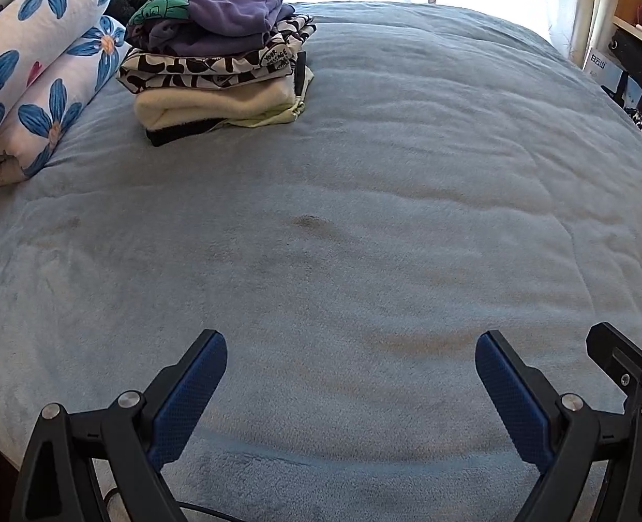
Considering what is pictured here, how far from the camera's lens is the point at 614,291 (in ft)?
0.83

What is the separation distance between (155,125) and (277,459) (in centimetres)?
45.8

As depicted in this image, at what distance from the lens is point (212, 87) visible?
0.36m

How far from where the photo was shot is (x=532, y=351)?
0.744ft

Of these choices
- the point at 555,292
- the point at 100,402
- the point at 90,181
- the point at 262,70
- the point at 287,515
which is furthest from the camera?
the point at 90,181

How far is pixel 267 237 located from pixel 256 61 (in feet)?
0.73

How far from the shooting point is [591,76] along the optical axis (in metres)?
0.85

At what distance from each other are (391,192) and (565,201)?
0.25m

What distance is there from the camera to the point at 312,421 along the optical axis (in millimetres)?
211

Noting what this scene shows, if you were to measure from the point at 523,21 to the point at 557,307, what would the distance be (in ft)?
4.38

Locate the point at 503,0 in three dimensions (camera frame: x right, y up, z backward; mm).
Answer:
(718, 1062, -805)

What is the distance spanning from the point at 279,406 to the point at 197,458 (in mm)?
77

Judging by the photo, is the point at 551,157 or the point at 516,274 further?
the point at 551,157

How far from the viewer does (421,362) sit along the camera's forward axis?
23.3cm

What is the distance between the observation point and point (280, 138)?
412mm

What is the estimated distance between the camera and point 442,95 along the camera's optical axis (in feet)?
1.51

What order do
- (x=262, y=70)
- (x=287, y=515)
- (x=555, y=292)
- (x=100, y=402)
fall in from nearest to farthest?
(x=287, y=515) < (x=100, y=402) < (x=555, y=292) < (x=262, y=70)

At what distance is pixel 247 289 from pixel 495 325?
227 millimetres

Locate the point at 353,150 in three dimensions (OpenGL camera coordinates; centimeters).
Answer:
(4.0, 14.0, -38.5)

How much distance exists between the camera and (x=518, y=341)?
0.768 ft

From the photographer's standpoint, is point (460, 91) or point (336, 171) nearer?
point (336, 171)

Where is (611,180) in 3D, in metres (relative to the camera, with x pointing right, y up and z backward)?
(0.501, 0.134, -0.367)

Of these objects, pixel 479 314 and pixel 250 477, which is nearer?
pixel 250 477
